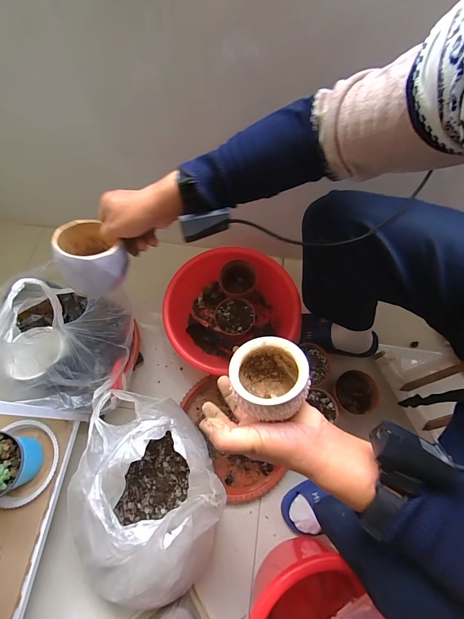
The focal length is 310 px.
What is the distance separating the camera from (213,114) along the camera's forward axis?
1088 mm

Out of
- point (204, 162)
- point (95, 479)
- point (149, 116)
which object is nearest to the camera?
point (204, 162)

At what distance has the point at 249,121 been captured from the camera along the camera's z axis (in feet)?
3.75

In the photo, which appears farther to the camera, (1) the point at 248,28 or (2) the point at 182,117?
(2) the point at 182,117

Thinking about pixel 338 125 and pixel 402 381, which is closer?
pixel 338 125

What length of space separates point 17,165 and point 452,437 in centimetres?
128.5

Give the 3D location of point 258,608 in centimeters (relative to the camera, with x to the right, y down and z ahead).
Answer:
(4.0, 45.1, 46.5)

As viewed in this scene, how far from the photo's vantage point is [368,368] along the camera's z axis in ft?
2.84

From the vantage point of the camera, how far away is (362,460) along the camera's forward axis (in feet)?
1.02

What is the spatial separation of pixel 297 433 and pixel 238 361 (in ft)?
0.32

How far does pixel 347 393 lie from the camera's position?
0.76 m

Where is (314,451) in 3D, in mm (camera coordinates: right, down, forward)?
(84, 145, 314)

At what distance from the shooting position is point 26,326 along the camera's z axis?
2.153 ft

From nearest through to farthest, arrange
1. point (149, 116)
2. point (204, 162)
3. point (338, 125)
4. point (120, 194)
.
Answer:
1. point (338, 125)
2. point (204, 162)
3. point (120, 194)
4. point (149, 116)

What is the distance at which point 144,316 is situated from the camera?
1.79 m

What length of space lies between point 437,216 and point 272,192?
26.8 centimetres

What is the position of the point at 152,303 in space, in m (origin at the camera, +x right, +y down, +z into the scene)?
(-0.465, -0.036, 1.796)

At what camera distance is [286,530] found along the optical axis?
2.401 ft

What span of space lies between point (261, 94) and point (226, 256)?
62.9 centimetres

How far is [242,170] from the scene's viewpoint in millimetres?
412

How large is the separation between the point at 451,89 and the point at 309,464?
348 millimetres

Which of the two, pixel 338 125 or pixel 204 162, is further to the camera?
pixel 204 162

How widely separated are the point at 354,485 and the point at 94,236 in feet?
1.66
